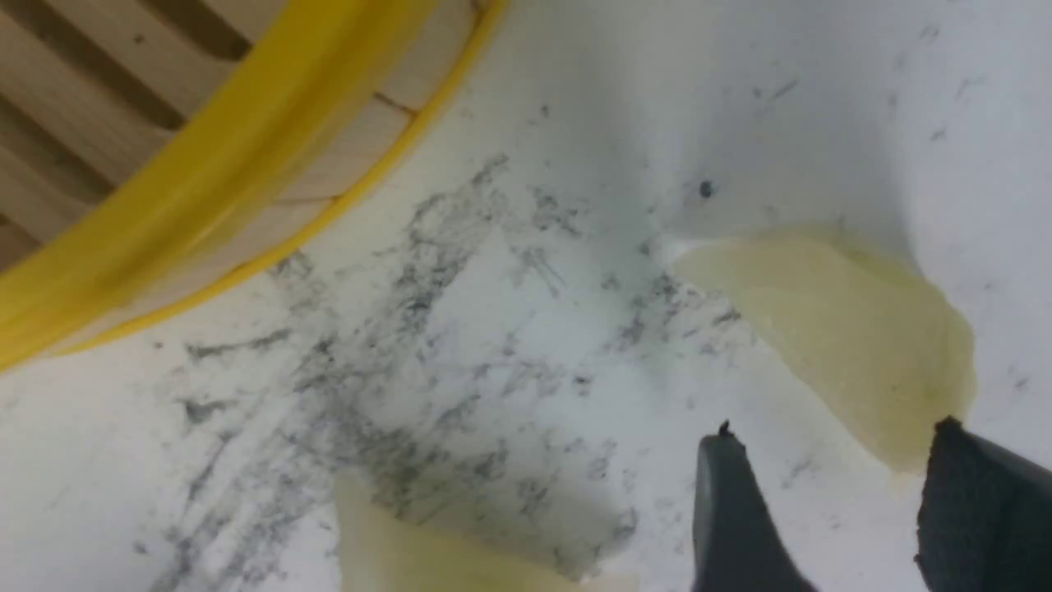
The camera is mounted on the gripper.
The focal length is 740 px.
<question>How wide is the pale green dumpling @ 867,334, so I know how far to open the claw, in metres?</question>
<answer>0.028m</answer>
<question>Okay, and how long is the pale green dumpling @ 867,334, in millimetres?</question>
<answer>51mm</answer>
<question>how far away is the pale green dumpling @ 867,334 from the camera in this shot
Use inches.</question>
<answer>5.5in</answer>
